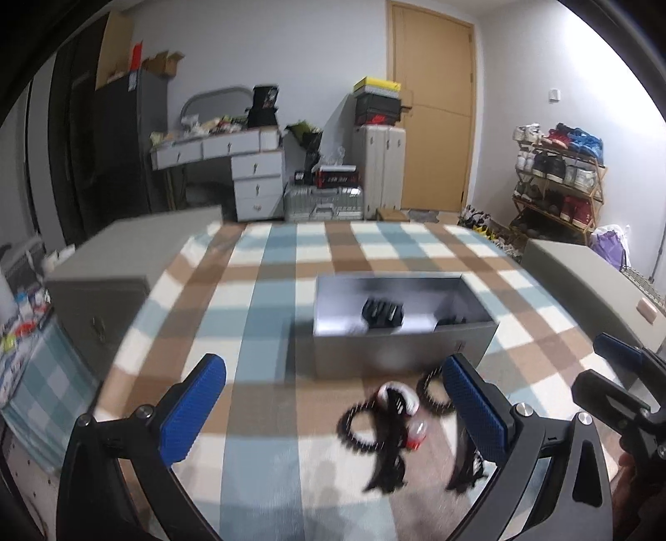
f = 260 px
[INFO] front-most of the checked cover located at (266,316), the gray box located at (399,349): the gray box
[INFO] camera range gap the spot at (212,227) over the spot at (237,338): 9.9in
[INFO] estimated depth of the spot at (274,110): 55.1in
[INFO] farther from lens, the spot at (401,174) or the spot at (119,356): the spot at (401,174)
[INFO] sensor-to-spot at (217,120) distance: 55.2in
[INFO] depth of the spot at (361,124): 63.2in
